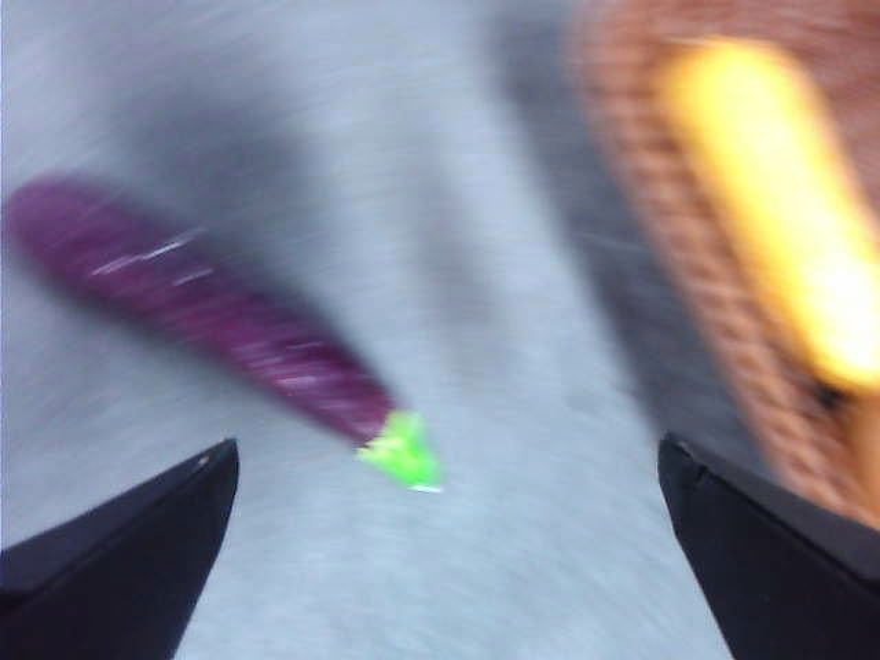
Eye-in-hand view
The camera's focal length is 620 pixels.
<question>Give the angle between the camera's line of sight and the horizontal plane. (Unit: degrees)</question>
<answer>69°</answer>
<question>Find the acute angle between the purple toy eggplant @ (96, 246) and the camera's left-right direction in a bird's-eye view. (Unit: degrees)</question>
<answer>29°</answer>
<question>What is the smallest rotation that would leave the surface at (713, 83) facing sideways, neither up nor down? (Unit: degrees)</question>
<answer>49°</answer>
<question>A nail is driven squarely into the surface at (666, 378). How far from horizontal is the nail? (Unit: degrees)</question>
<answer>90°</answer>
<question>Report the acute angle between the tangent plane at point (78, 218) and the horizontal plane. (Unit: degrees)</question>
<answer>17°</answer>
